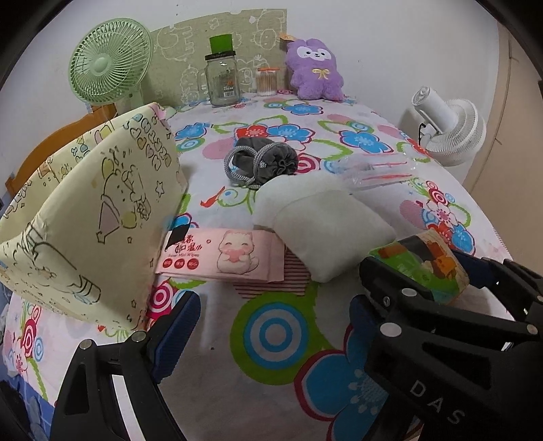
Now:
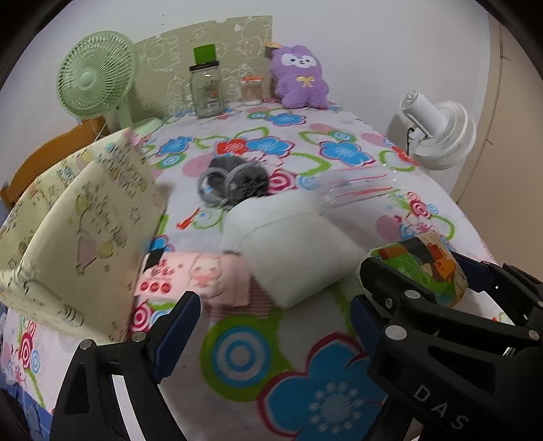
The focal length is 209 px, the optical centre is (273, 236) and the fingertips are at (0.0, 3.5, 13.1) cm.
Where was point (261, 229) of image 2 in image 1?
[295, 204]
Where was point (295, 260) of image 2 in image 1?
[330, 236]
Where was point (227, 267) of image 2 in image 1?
[259, 243]
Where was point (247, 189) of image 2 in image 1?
[277, 168]
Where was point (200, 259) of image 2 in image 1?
[229, 235]
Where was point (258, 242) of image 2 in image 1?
[292, 217]
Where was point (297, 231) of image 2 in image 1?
[331, 207]
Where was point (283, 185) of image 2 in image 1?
[309, 168]
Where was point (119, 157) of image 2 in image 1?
[147, 128]
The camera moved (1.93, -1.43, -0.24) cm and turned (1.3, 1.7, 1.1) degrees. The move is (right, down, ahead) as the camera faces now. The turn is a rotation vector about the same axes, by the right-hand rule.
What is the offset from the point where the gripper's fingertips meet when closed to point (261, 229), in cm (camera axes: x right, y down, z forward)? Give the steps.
Match in image 1: (295, 204)
Lens distortion: small
Without the rotation = (295, 204) rotated by (-1.3, -1.7, -1.1) degrees = (288, 209)
Parallax in x = 288 − 261 = 27 px
Pixels from centre = 288 − 273 = 15 px
Depth = (focal length × move right − pixels from centre × move ahead) ÷ parallax = (209 × 1.93 − 15 × (-0.24)) ÷ 27 = (403.37 − (-3.6)) ÷ 27 = 406.97 ÷ 27 = 15.1 cm
Right of the camera = (x − centre x) × depth ÷ focal length = (261 − 273) × 15.1 ÷ 209 = -0.9 cm
Down from the camera = (y − centre y) × depth ÷ focal length = (229 − 236) × 15.1 ÷ 209 = -0.5 cm
Offset = (right, down, depth) − fingertips = (-0.9, -0.5, 15.1) − (0.0, 3.5, 13.1) = (-0.9, -4.0, 2.0) cm
Is that point where the fingertips would close? no
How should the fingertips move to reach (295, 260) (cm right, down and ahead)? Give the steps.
Match in image 1: (330, 236)
Lens distortion: too large to triangulate
Depth by eye ≈ 12.8 cm
Right of the camera = (x − centre x) × depth ÷ focal length = (295 − 273) × 12.8 ÷ 209 = 1.3 cm
Down from the camera = (y − centre y) × depth ÷ focal length = (260 − 236) × 12.8 ÷ 209 = 1.5 cm
Offset = (right, down, depth) − fingertips = (1.3, 1.5, 12.8) − (0.0, 3.5, 13.1) = (1.3, -2.0, -0.3) cm
Is that point where the fingertips would close? no
